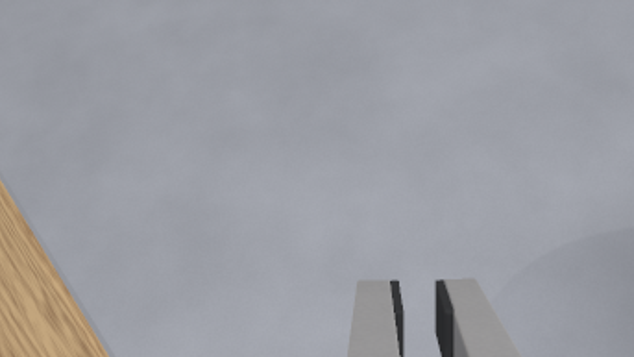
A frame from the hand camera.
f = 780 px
For the fingers to line up with the surface at (562, 309), the hand should shift 55 mm right.
The approach-axis offset between the TCP and the surface at (562, 309) is 106 mm.
Measured in the wrist cam image, the surface at (562, 309)'s vertical distance from the end effector's aim line is 42 mm down.
